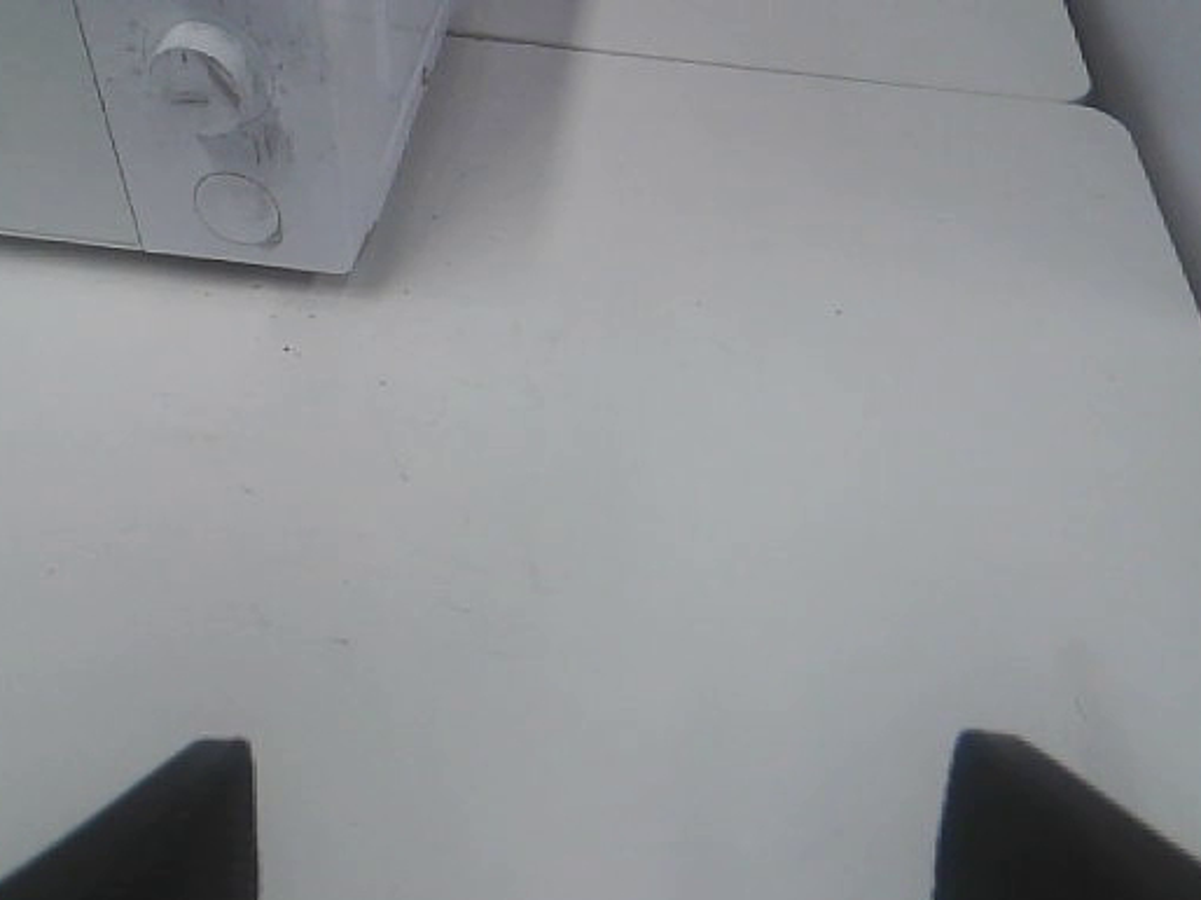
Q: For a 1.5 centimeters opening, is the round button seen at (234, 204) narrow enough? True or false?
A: False.
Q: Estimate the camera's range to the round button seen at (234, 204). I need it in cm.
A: Roughly 48.9 centimeters.
